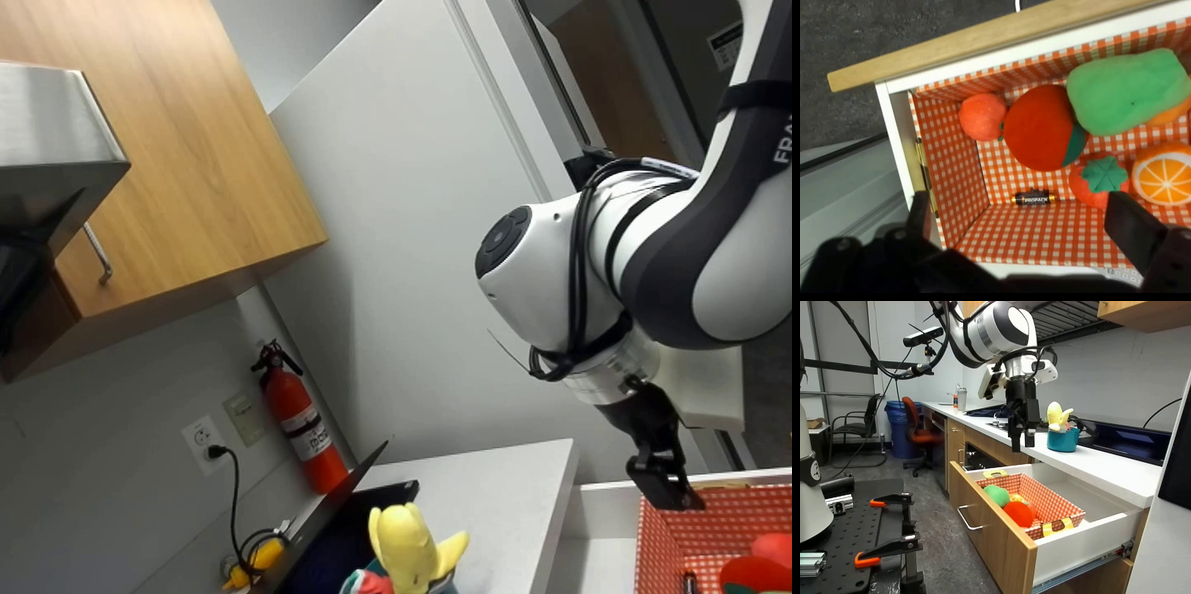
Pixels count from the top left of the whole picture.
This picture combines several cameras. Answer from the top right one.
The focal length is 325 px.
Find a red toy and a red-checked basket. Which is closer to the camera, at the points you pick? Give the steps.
Red toy: pixel (1039, 128), depth ≈ 29.2 cm
Red-checked basket: pixel (952, 168), depth ≈ 36.0 cm
Comparison: 29.2 < 36.0
Answer: red toy
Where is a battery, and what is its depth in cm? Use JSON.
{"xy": [1034, 197], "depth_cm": 37.9}
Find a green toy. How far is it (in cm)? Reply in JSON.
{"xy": [1130, 91], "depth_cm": 23.4}
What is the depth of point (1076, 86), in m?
0.26
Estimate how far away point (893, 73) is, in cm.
28.6
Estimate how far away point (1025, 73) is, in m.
0.30
